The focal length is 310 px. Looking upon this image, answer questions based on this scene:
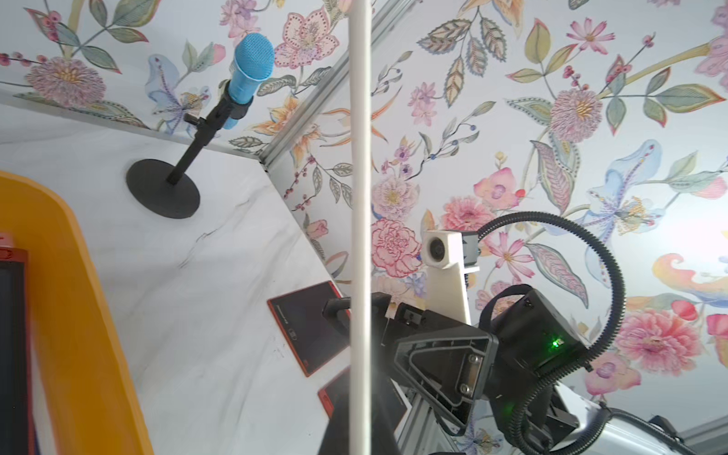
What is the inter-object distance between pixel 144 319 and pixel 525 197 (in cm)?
70.9

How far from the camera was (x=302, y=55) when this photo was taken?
717 millimetres

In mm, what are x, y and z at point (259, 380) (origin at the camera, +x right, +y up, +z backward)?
(-153, -209, -442)

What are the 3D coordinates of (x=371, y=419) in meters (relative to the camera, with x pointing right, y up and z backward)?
(0.002, -0.047, -0.079)

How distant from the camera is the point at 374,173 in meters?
0.806

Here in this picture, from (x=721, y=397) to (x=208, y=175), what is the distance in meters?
1.051

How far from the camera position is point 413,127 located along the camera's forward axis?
30.09 inches

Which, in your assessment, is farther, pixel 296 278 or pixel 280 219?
pixel 280 219

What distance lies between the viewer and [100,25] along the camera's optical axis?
0.442 metres

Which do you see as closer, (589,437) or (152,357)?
(589,437)

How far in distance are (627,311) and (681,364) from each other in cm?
12.1

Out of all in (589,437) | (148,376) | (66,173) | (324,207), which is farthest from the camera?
(324,207)

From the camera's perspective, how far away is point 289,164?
2.974 feet

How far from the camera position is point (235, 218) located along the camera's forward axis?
24.41 inches

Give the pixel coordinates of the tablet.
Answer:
(308, 324)

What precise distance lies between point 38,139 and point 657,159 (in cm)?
100.1

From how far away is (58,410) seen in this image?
0.873 ft

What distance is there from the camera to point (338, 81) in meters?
0.826
